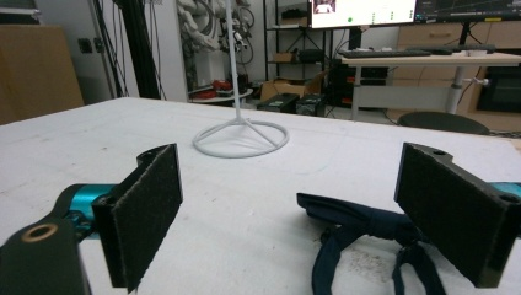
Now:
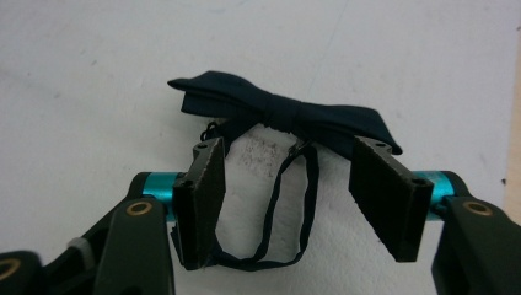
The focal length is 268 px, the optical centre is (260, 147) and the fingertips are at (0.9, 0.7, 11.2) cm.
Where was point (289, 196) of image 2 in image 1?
out of view
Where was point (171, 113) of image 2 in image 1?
[280, 232]
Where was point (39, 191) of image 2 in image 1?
[166, 286]
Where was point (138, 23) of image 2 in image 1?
[245, 179]
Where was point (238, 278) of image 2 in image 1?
out of view
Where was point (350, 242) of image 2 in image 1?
out of view
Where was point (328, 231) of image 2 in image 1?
out of view
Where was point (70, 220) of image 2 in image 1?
out of view
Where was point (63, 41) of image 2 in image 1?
[191, 187]
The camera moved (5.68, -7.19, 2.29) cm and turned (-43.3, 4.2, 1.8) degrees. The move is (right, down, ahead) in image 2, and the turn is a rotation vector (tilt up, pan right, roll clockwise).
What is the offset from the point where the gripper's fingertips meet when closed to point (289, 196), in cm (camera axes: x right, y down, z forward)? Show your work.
Same point in image 1: out of view, so can't triangulate
Estimated depth ≈ 15.0 cm
Right of the camera = (x - centre x) · depth / focal length = (289 - 260) · 15.0 / 268 = 1.6 cm
Down from the camera = (y - centre y) · depth / focal length = (196 - 147) · 15.0 / 268 = 2.7 cm
Offset = (right, down, depth) - fingertips = (1.6, 2.7, 15.0) - (0.9, 0.7, 11.2) = (0.7, 2.0, 3.8) cm
Would closing now pinch that exact spot? no
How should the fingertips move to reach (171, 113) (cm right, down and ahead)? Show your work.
Same point in image 1: (280, 232)
Lens distortion: small
Without the rotation = (280, 232) rotated by (43.3, -4.2, -1.8) degrees = (259, 18)
Parallax in y = 18 - 113 = -95 px
Pixels from centre = 18 - 147 = -129 px
Depth = (focal length · move down - pixels from centre · move ahead) / parallax = (268 · (-7.19) - (-129) · 2.29) / (-95) = (-1926.92 - (-295.41)) / (-95) = -1631.51 / (-95) = 17.2 cm
Right of the camera = (x - centre x) · depth / focal length = (171 - 260) · 17.2 / 268 = -5.7 cm
Down from the camera = (y - centre y) · depth / focal length = (113 - 147) · 17.2 / 268 = -2.2 cm
Offset = (right, down, depth) - fingertips = (-5.7, -2.2, 17.2) - (0.9, 0.7, 11.2) = (-6.6, -2.9, 6.0) cm
Would closing now pinch that exact spot? no
